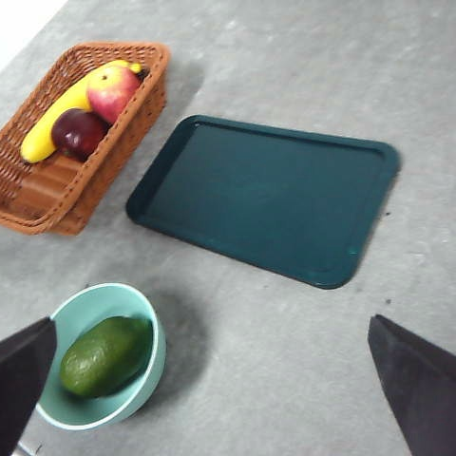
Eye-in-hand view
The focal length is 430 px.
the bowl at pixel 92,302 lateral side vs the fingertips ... left
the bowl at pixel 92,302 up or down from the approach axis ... down
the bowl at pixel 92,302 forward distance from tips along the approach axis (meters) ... 0.235
